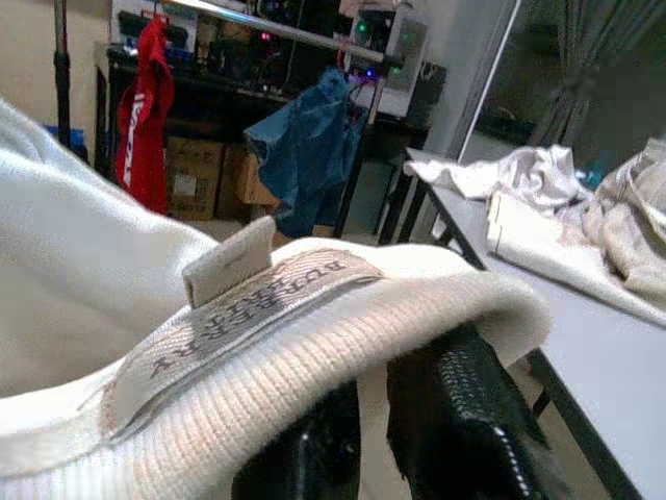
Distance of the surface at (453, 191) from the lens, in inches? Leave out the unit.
28.4
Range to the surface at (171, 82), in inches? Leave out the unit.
32.8
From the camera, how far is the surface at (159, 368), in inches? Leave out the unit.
2.6
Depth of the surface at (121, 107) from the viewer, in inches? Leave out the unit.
37.3
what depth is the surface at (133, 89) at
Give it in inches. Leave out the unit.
35.8
